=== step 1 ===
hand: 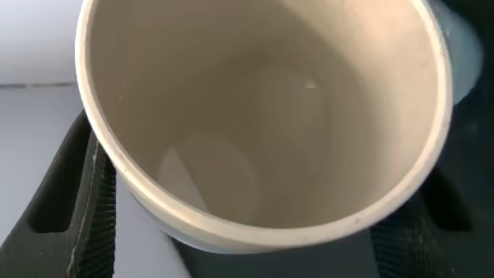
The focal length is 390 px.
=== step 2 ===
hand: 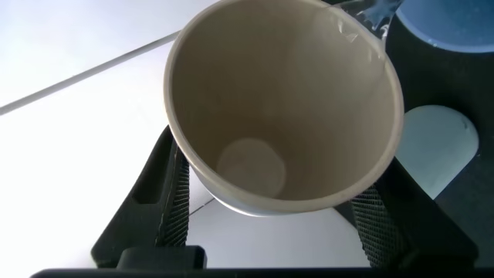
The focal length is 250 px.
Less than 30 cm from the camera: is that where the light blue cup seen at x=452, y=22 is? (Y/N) Y
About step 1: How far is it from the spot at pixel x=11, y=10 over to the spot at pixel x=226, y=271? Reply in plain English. The real-world distance between the spot at pixel x=11, y=10 and the spot at pixel x=226, y=271 is approximately 34.4 cm.
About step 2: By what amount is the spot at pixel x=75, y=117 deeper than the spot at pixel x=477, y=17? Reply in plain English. The depth gap between the spot at pixel x=477, y=17 and the farther spot at pixel x=75, y=117 is 18.8 cm.
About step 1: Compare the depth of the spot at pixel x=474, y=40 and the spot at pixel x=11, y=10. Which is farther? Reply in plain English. Of the two, the spot at pixel x=474, y=40 and the spot at pixel x=11, y=10, the farther is the spot at pixel x=11, y=10.
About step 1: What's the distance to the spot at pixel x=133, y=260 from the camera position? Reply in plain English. The spot at pixel x=133, y=260 is at a depth of 42.0 cm.
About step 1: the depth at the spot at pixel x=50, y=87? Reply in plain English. The distance between the camera and the spot at pixel x=50, y=87 comes out to 49.2 cm.
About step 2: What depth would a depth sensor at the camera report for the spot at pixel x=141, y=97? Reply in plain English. The depth at the spot at pixel x=141, y=97 is 34.2 cm.
